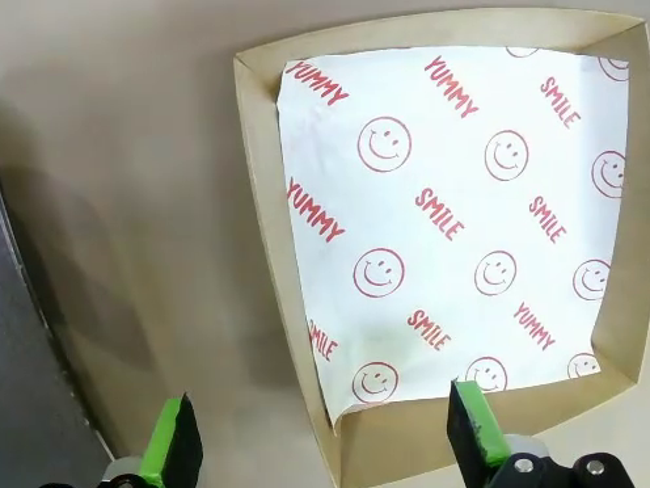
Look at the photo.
Determine whether the empty lined box near column 446, row 243 is positioned at a distance of less than 0.066 meters from the camera. Answer yes or no.

No

Camera-to-spot at column 535, row 207 range, in m?

It's roughly 0.165 meters from the lens.

Give me the depth of the spot at column 427, row 197. Use m.

0.158 meters, roughly.

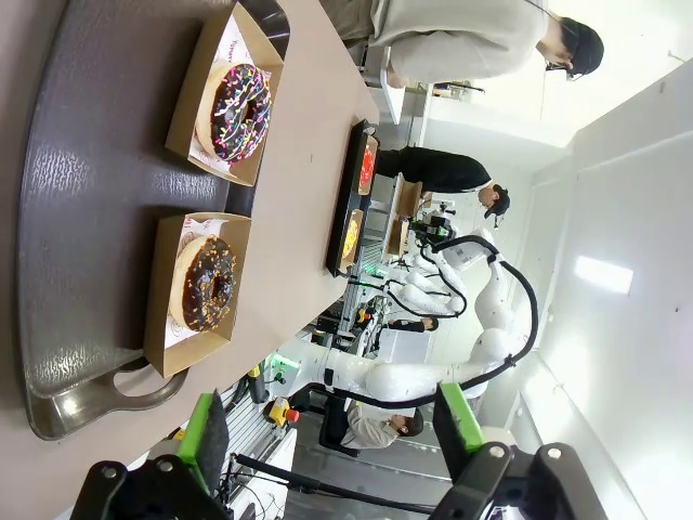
Determine whether the spot at column 434, row 122 is positioned at a distance of less than 2 meters from the camera. Answer yes or no.

No

Camera-to-spot at column 575, row 208 range, in m?

It's roughly 3.674 meters from the lens.

Give me the depth of the dark sprinkled donut near column 240, row 98. Use m.

0.316 meters, roughly.

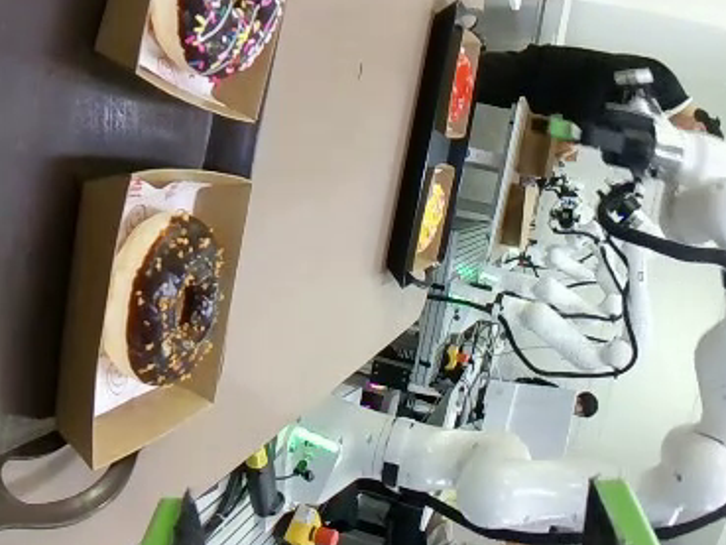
Determine whether the chocolate-brown donut near column 174, row 300 is positioned at a distance of less than 0.8 meters from the camera. Answer yes or no.

Yes

Camera-to-spot at column 150, row 321 range, in m?

It's roughly 0.344 meters from the lens.

Give me the depth of the spot at column 81, row 101. Use m.

0.307 meters, roughly.

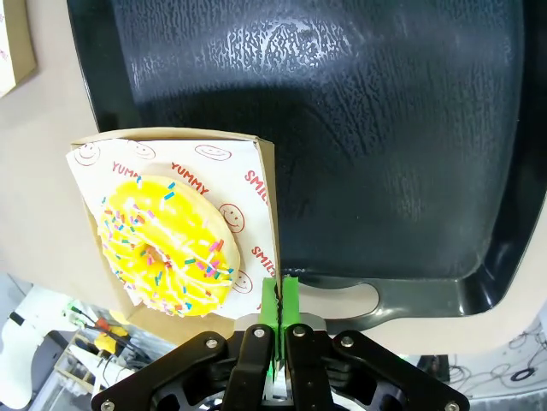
Determine whether the spot at column 440, row 268 is positioned at a distance of less than 0.12 meters from the camera. Answer yes or no.

No

Camera-to-spot at column 318, row 241 range, in m?

It's roughly 0.225 meters from the lens.

Give me the depth of the spot at column 239, row 20. Use m.

0.149 meters, roughly.

